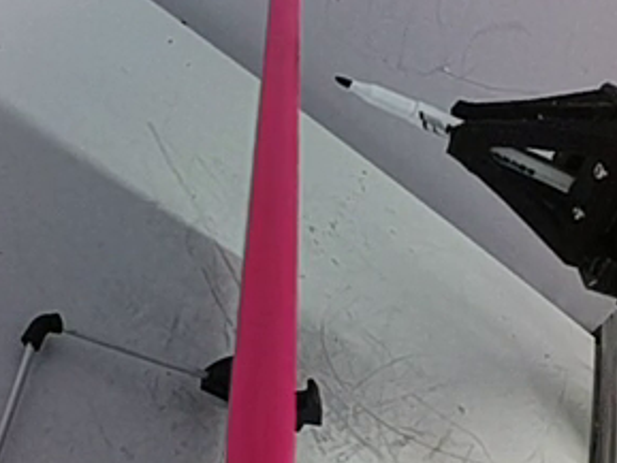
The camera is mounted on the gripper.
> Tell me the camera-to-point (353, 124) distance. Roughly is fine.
720 millimeters
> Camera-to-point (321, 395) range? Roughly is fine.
454 millimeters
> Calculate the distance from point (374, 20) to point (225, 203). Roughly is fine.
258 millimeters
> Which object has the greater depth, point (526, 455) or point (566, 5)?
point (566, 5)
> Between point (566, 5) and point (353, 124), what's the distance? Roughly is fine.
240 millimeters
